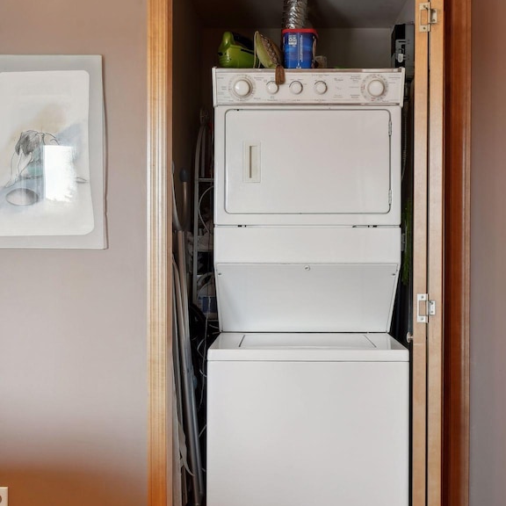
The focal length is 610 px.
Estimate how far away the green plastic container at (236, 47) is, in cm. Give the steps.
Edges: (217, 49), (253, 49)
Physical size ≈ 15.4 cm
Apparent size = 253 - 217 = 36 px
Depth = focal length * physical size / apparent size = 610 * 15.4 / 36 = 260.9 cm
